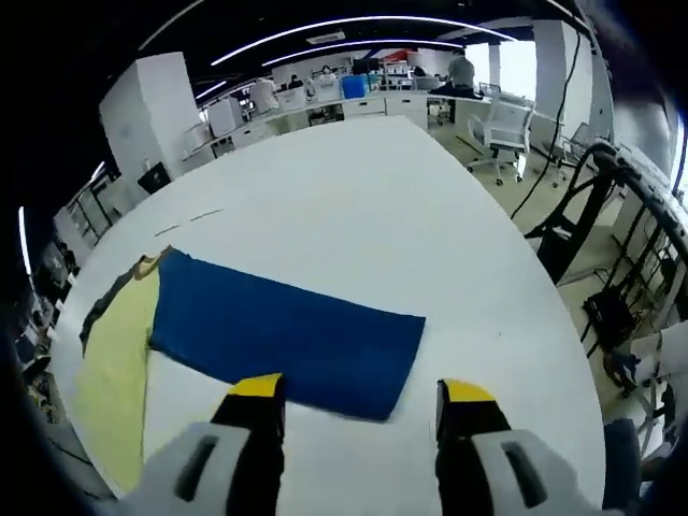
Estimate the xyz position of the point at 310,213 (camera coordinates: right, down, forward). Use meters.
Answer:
(-0.066, -0.087, 0.309)

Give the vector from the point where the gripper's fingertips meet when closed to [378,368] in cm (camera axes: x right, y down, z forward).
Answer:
(0.5, 1.2, 2.5)

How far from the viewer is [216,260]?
277 millimetres

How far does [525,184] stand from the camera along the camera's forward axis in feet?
5.589

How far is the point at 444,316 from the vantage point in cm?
17.3

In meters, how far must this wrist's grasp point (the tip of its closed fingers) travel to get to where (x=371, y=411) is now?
0.037

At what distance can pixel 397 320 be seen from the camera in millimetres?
178

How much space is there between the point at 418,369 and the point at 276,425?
0.110 m

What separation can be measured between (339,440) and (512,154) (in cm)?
276.7

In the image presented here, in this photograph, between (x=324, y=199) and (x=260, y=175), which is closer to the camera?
(x=324, y=199)

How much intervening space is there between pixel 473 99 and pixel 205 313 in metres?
2.610

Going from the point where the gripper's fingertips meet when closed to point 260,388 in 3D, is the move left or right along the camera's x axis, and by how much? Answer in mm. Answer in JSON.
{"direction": "left", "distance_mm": 55}

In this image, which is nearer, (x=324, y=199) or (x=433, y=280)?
(x=433, y=280)

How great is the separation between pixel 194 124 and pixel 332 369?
3779 mm

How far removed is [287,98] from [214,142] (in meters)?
0.931

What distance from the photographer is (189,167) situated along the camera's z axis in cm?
208.4

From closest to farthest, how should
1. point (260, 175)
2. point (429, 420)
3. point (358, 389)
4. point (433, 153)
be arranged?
point (429, 420) < point (358, 389) < point (433, 153) < point (260, 175)

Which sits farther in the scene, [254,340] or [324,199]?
[324,199]

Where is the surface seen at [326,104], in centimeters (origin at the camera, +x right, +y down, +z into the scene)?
(-28.9, -161.9, 170.1)

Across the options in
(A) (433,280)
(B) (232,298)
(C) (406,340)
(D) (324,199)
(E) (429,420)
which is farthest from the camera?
(D) (324,199)

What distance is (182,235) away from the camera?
364 mm

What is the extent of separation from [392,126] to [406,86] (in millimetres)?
4704

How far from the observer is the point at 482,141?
1.520 meters

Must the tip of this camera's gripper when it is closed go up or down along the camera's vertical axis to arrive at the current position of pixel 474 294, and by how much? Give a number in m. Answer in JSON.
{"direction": "up", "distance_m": 0.038}

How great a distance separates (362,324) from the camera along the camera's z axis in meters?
0.181

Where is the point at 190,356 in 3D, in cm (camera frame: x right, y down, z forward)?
(-17.2, 8.5, 17.7)

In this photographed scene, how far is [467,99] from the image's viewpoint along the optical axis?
1555mm
